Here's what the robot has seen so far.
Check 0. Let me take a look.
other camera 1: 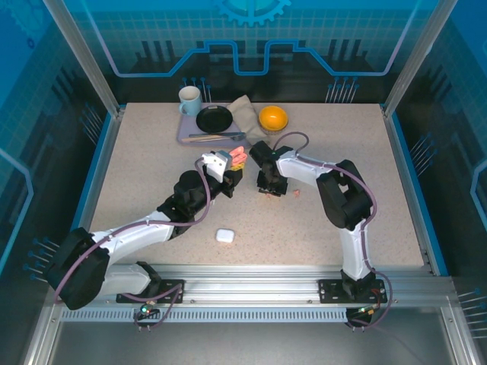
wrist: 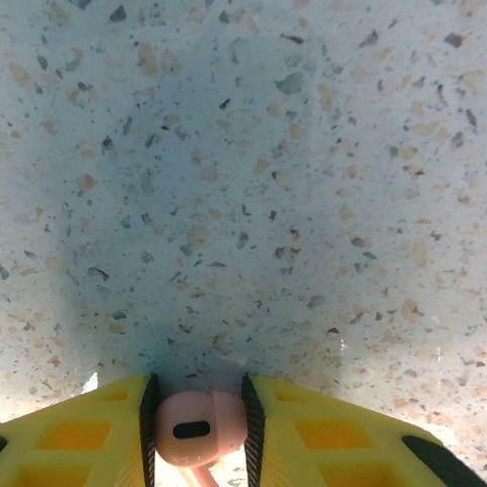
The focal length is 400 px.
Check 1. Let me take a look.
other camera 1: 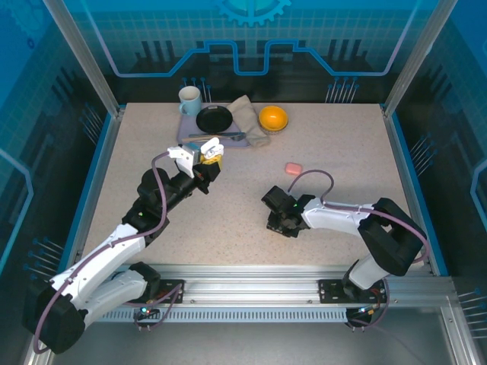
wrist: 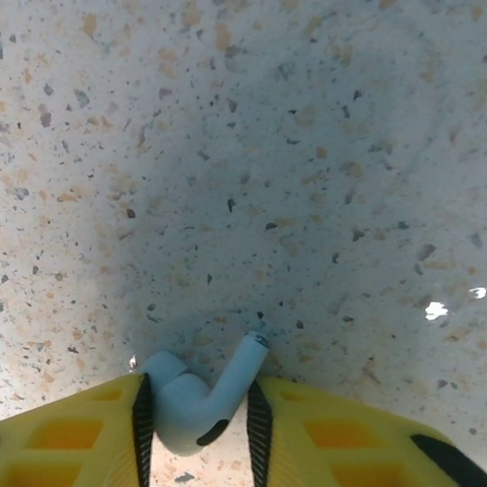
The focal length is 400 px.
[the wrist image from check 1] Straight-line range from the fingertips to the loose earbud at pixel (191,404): 0.7cm.
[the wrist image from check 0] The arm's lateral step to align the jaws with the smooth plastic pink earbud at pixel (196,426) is 0.1cm to the left.
